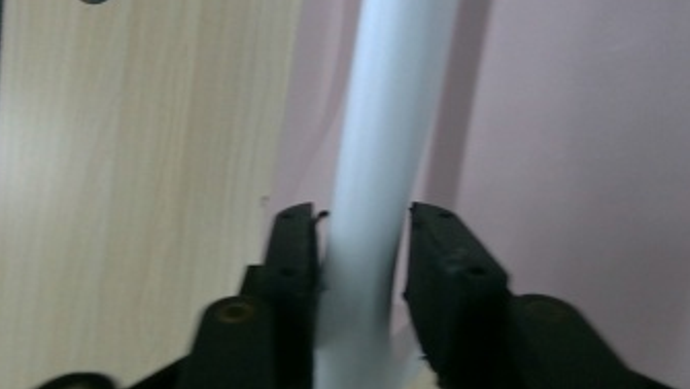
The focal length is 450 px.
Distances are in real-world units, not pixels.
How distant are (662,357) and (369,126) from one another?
1.022 ft

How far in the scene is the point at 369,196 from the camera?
0.09 meters

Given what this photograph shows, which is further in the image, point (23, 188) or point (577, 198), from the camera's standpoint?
point (23, 188)

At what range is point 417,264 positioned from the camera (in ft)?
0.32

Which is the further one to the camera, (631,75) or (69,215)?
(69,215)

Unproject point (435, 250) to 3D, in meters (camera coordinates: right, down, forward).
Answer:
(0.018, 0.011, 0.089)

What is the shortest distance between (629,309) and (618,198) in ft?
0.24

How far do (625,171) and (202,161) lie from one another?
0.974 ft

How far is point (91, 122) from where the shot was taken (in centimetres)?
36.4

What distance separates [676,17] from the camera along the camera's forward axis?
28.2 centimetres

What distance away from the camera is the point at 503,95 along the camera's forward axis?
302 mm

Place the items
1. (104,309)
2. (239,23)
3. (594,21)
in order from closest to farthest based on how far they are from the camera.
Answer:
(594,21) → (239,23) → (104,309)

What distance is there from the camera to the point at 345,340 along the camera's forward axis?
102 millimetres

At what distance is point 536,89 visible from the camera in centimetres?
29.8

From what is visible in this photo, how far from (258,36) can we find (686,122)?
293 millimetres

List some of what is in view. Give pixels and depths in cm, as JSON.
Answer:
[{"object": "white handle", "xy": [386, 147], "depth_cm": 9.2}]

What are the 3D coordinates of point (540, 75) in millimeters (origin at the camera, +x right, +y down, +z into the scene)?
(126, -77, 296)

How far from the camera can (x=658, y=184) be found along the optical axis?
0.29 metres
